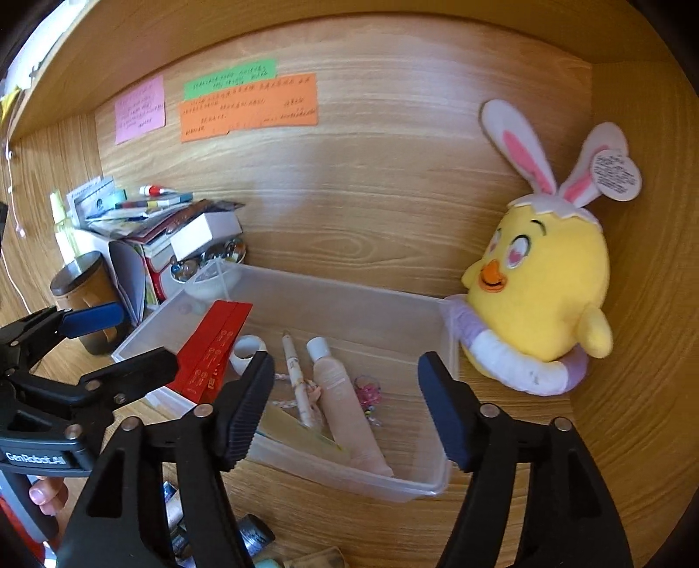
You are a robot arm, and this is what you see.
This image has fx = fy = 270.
Between the smooth pale-pink tube at (345, 411) and pixel (174, 128), the lens is nearest to the smooth pale-pink tube at (345, 411).
The 3D distance between the smooth pale-pink tube at (345, 411) and the soft yellow plush chick at (542, 302) comes to 173 millimeters.
The real-world distance between pixel (347, 397) and pixel (338, 258) is approximately 189 millimeters.
